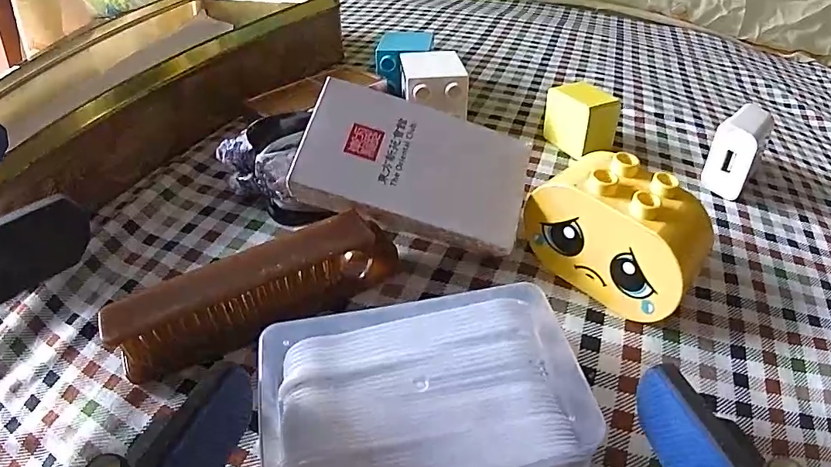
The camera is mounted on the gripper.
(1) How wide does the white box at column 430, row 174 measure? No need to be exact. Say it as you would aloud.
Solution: forty-four millimetres
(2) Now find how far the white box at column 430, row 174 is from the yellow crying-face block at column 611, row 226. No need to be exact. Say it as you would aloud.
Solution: sixty millimetres
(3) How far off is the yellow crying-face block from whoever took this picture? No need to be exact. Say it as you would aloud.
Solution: one hundred forty-one millimetres
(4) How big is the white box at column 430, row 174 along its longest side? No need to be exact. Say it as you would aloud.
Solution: seventy-six millimetres
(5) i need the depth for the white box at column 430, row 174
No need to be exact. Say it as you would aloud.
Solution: one hundred fifty-five millimetres
